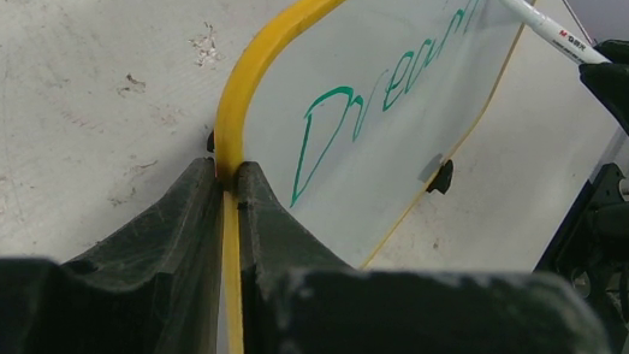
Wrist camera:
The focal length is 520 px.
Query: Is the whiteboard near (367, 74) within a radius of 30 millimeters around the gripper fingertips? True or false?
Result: False.
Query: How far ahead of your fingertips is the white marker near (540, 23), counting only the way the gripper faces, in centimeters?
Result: 12.6
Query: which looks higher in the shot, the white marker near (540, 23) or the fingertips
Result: The white marker near (540, 23).
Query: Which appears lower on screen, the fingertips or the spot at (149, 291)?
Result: The spot at (149, 291).
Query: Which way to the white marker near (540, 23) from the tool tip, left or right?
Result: right
